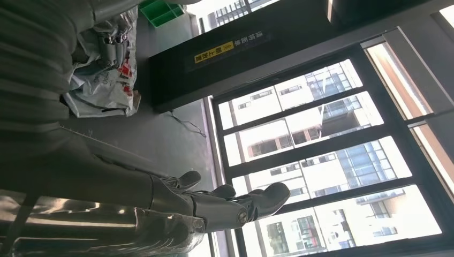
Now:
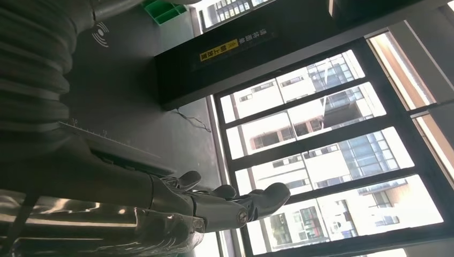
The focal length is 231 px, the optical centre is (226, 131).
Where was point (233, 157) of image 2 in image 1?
[230, 164]
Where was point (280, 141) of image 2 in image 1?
[278, 149]
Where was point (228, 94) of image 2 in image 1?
[226, 101]
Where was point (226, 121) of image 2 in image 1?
[224, 128]
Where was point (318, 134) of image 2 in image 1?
[316, 143]
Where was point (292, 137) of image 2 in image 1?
[290, 145]
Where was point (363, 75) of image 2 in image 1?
[361, 85]
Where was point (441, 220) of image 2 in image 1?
[439, 231]
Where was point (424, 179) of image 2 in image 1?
[422, 189]
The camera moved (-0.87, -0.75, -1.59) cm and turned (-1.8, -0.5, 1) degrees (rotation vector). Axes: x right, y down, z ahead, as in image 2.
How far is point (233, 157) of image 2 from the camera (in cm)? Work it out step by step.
In image 1: (230, 164)
Lens distortion: small
Corrected for the turn = (230, 164) rotated by (1.8, 0.5, -1) degrees = (233, 157)
Shift in x = 233 − 233 = 0 px, too small to triangulate
Depth ≈ 342.8 cm
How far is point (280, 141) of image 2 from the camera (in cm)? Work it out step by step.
In image 1: (278, 149)
Lens distortion: small
Corrected for the turn = (278, 149) rotated by (1.8, 0.5, -1) degrees = (280, 141)
Shift in x = 280 − 280 = 0 px, too small to triangulate
Depth ≈ 322.8 cm
